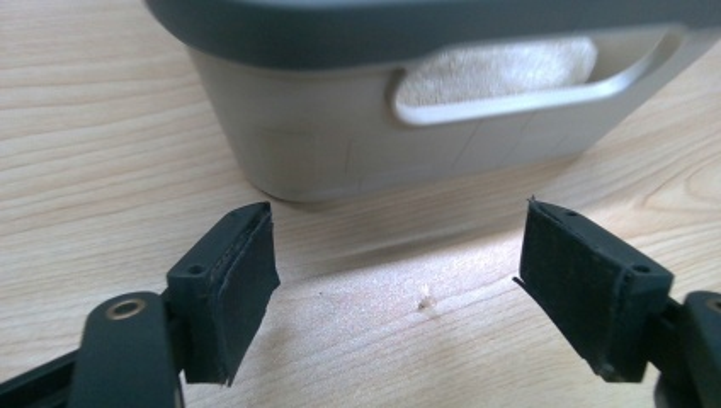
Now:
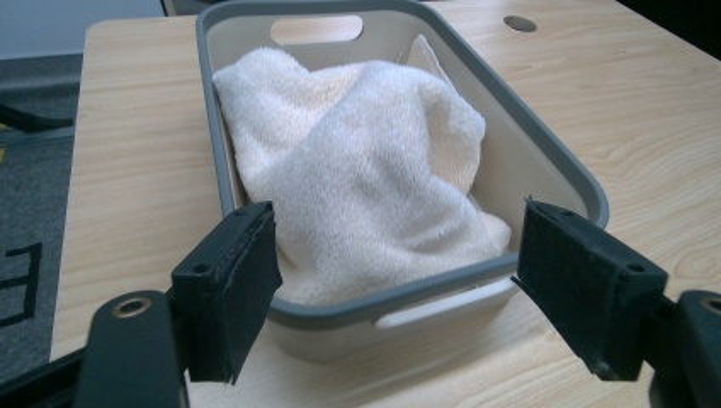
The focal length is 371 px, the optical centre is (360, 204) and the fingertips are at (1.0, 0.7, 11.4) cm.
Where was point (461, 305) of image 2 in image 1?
[539, 109]
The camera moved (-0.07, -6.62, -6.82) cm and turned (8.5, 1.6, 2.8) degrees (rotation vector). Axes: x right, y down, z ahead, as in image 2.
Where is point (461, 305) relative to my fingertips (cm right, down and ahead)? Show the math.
Same point in image 1: (539, 109)
Lens distortion: small
With the camera's turn undone = (539, 109) rotated by (-8.5, -1.6, -2.8) degrees = (518, 159)
Disparity in y = 159 - 305 = -146 px
Pixels from centre = 159 - 204 = -45 px
Depth = (focal length * move down - pixels from centre * move ahead) / disparity = (371 * (-6.62) - (-45) * (-6.82)) / (-146) = (-2456.02 - 306.9) / (-146) = -2762.92 / (-146) = 18.9 cm
Right of the camera = (x - centre x) * depth / focal length = (461 - 360) * 18.9 / 371 = 5.1 cm
Down from the camera = (y - centre y) * depth / focal length = (305 - 204) * 18.9 / 371 = 5.1 cm
Offset = (right, down, depth) - fingertips = (5.1, 5.1, 18.9) - (1.0, 0.7, 11.4) = (4.1, 4.4, 7.5) cm
Between the fingers? no
